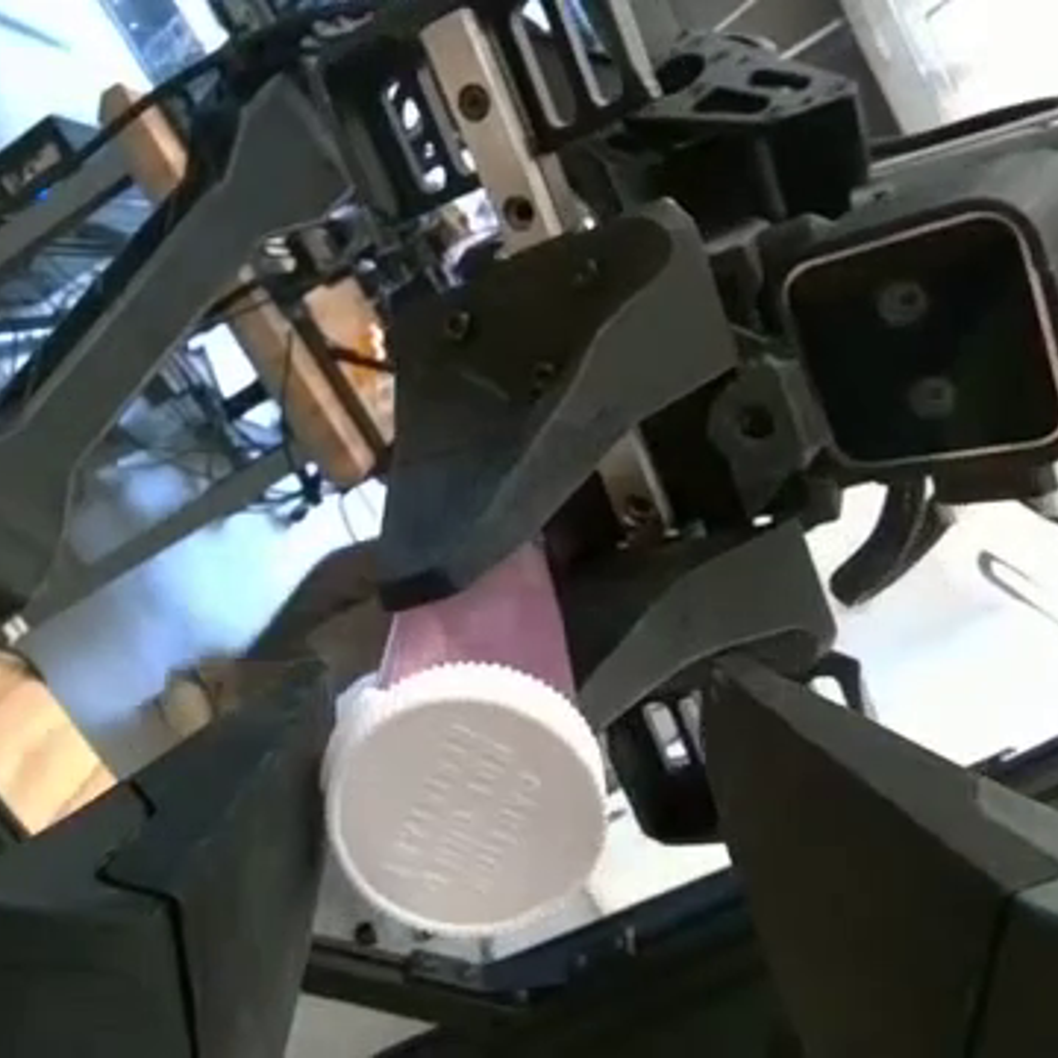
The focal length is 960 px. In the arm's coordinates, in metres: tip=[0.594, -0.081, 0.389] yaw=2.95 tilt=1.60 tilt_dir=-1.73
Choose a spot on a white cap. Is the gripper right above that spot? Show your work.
White cap: at (465, 774)
Going straight down, the gripper lands at: (520, 704)
Offset right in the picture ≈ -0.007 m
Offset up in the picture ≈ -0.023 m
Picture right, in the arm's axes = (cos(yaw), sin(yaw)) = (cos(2.95), sin(2.95)) = (-0.982, 0.190)
Picture up, in the arm's axes = (-sin(yaw), cos(yaw)) = (-0.190, -0.982)
Move = offset right * picture right + offset up * picture up = -0.007 * (-0.982, 0.190) + (-0.023) * (-0.190, -0.982) = (0.011, 0.021) m
New position = tip + move = (0.594, -0.081) + (0.011, 0.021) = (0.605, -0.060) m
Length of the move = sqrt(0.011^2 + 0.021^2) = 0.024 m
Lined up (within 0.02 m)? 0.024 >= 0.02, so no
